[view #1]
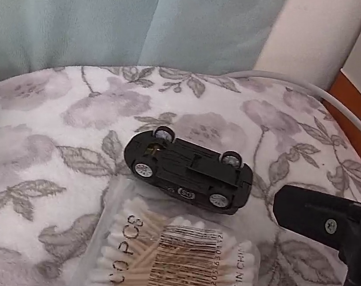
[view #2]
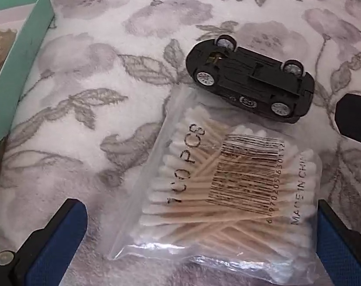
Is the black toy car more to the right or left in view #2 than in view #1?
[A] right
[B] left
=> [A] right
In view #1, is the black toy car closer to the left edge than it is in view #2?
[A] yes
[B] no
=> [A] yes
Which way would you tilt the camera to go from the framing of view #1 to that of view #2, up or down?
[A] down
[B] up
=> [A] down
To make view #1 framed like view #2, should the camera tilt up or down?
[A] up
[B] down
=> [B] down
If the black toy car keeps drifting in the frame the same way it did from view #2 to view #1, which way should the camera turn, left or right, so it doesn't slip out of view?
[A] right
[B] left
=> [B] left
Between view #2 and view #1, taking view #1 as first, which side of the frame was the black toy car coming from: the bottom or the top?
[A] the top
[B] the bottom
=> [B] the bottom
